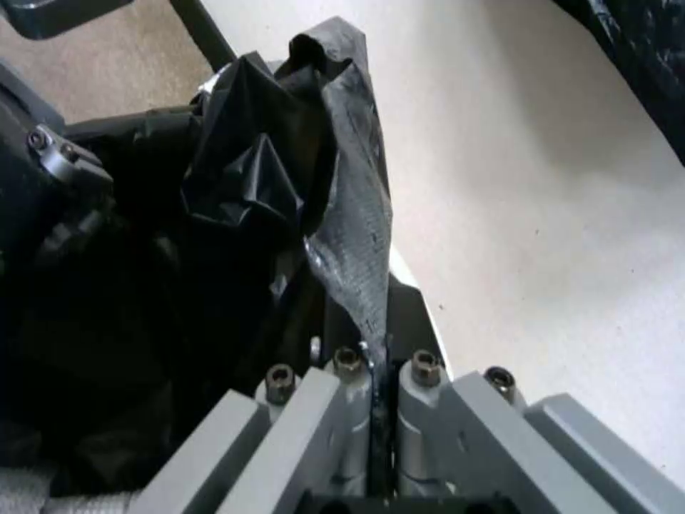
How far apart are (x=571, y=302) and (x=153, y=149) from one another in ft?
1.320

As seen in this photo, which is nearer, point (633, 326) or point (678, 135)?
point (678, 135)

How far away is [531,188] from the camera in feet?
1.175

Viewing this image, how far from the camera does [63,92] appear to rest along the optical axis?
1.531 feet

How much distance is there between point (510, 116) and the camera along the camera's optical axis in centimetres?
34.9

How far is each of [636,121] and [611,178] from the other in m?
0.040

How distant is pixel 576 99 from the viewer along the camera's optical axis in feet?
1.018

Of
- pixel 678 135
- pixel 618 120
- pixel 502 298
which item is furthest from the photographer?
pixel 502 298

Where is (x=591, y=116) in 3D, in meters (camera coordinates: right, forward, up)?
(0.225, 0.307, 0.097)

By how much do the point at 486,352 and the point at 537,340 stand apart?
68mm

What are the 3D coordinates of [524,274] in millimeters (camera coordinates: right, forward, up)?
(208, 393, -13)

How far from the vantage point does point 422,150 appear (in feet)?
1.391

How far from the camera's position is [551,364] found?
0.405 m

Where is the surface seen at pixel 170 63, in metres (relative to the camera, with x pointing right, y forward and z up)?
(-0.288, 0.571, 0.246)

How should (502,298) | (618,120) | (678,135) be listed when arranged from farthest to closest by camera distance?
(502,298)
(618,120)
(678,135)

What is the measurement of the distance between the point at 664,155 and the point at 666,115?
0.095 m

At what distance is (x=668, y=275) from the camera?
0.307m

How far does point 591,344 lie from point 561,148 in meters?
0.164

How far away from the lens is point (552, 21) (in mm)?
303

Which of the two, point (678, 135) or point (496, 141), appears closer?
point (678, 135)

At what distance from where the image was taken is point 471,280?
43.9cm

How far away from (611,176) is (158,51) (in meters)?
0.644

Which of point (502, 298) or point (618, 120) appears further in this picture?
point (502, 298)
